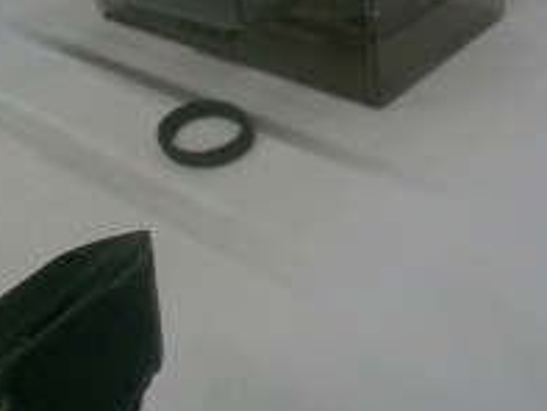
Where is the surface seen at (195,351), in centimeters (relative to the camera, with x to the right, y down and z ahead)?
(-2.4, 4.7, 20.1)

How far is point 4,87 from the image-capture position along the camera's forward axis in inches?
14.66

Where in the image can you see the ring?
[206, 134]

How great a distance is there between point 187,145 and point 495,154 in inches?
5.61

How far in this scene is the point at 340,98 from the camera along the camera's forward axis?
0.312 metres

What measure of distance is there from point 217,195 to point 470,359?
13.0cm

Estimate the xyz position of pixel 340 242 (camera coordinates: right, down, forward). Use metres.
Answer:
(0.026, 0.014, 0.228)

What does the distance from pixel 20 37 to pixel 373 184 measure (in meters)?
0.285

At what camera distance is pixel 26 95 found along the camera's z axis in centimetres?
36.1

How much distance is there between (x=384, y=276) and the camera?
0.693 ft

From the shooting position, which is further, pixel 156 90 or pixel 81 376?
pixel 156 90

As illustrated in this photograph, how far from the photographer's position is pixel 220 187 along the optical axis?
268 mm

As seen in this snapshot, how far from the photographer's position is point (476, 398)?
16.7 centimetres

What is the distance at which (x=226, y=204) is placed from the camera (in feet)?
0.848

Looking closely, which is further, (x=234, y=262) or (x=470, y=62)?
(x=470, y=62)

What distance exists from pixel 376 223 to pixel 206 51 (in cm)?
19.0

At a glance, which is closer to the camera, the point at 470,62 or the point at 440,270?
the point at 440,270

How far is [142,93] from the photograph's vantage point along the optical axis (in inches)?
13.63
